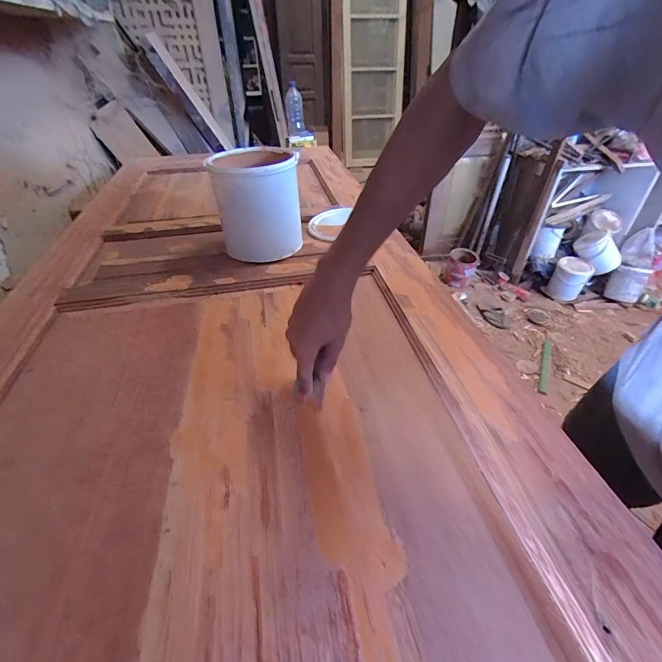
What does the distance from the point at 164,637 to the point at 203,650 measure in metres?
0.036

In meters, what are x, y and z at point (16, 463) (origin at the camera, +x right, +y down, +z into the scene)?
(-0.373, 0.158, 0.419)

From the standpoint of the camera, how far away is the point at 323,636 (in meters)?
0.284

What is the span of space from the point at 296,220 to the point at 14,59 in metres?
1.045

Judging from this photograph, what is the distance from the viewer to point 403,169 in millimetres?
385

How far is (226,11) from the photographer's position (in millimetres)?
2215

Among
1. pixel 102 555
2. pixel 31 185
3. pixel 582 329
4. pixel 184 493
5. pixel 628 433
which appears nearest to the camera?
pixel 102 555

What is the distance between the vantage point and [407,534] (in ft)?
1.134

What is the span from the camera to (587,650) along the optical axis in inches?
10.90

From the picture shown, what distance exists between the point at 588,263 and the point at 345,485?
2.414 metres

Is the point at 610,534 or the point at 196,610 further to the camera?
the point at 610,534

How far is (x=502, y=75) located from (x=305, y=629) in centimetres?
48.2

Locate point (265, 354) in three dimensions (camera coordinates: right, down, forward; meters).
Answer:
(-0.101, 0.037, 0.558)

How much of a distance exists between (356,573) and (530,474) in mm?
209

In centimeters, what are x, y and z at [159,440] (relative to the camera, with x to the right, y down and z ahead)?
(-21.0, 13.4, 43.5)

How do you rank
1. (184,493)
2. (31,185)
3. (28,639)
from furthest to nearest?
(31,185) → (184,493) → (28,639)

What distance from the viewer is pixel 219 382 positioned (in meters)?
0.509

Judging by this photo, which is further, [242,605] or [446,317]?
[446,317]

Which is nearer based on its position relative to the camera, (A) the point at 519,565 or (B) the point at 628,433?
(A) the point at 519,565

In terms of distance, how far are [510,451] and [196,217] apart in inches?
37.68

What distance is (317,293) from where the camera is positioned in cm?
41.1

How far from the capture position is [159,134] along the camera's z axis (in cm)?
177.6

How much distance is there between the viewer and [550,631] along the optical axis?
0.951ft
